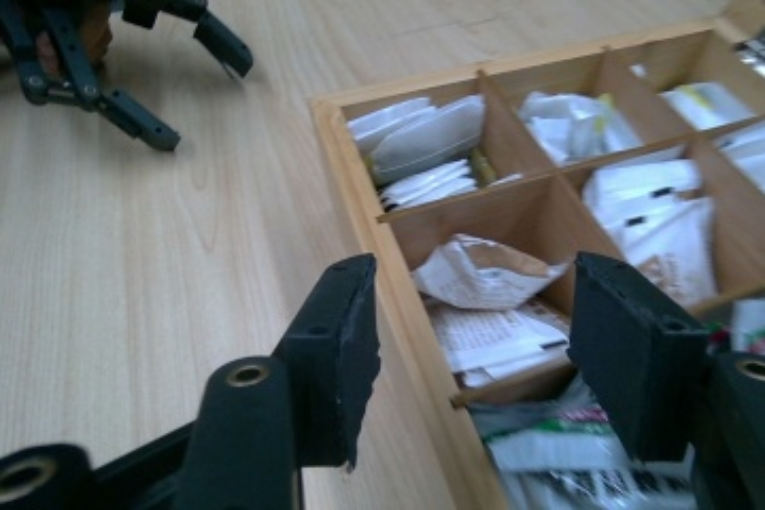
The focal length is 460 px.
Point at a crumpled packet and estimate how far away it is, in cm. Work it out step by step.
Pixel: (477, 268)
Opposite edges: (425, 260), (539, 292)
Apparent span = sqrt((539 - 425)**2 + (292 - 260)**2) = 118 px
Actual span ~ 4.7 cm
Depth = focal length * actual span / apparent span = 460 * 4.7 / 118 = 18.3 cm
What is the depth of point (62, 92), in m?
0.249
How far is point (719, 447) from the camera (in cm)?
6.6
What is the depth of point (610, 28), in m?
0.385
